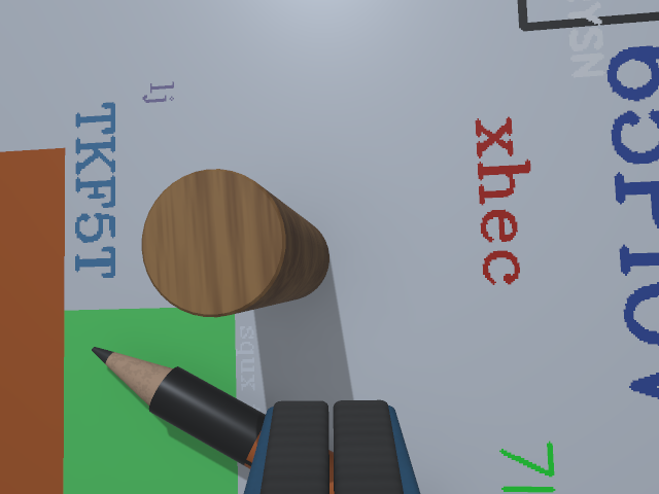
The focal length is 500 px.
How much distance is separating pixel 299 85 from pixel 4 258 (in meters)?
0.14

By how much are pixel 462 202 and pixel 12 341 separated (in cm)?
18.5

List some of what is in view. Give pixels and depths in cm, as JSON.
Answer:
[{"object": "marker", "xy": [195, 407], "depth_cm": 17.3}, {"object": "cylinder", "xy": [229, 246], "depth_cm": 10.5}]

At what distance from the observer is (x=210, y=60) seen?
0.652ft

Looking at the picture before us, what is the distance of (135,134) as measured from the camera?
0.657 ft

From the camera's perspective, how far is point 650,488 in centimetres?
17.2

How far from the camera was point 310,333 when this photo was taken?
0.616ft

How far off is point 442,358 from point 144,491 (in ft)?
0.41

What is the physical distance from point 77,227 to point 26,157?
1.47 inches

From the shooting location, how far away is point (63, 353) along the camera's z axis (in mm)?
198

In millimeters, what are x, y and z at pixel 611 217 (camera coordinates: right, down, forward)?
(100, -10, 179)

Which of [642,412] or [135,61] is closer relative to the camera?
[642,412]

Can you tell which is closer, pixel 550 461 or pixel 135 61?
pixel 550 461

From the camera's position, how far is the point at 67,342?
19.8cm

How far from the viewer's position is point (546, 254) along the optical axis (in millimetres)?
180

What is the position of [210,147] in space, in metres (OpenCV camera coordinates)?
(-0.047, -0.039, 0.197)

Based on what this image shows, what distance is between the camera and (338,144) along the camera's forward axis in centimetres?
19.1
